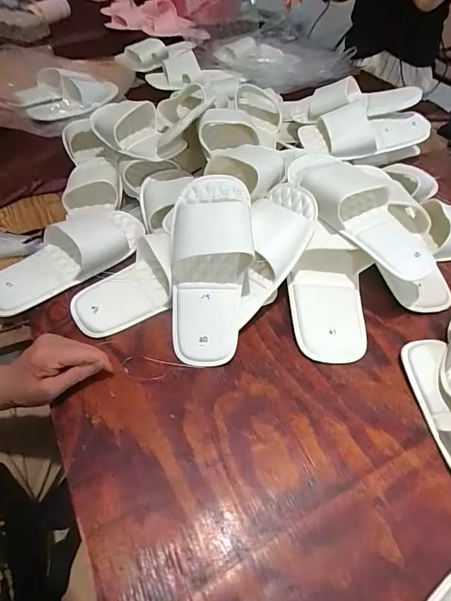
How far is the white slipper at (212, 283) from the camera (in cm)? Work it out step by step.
Edge pixels: (212, 175), (212, 367)
Real size across the view ≈ 23.6 cm
Size in pixels = 367 - 175 = 192 px
Focal length ≈ 360 px
Distance = focal length × real size / size in pixels = 360 × 23.6 / 192 = 44.2 cm
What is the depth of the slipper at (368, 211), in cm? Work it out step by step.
Edge pixels: (295, 159), (433, 265)
Real size across the view ≈ 22.6 cm
Size in pixels = √((433 - 295)² + (265 - 159)²) = 174 px
Distance = focal length × real size / size in pixels = 360 × 22.6 / 174 = 46.8 cm
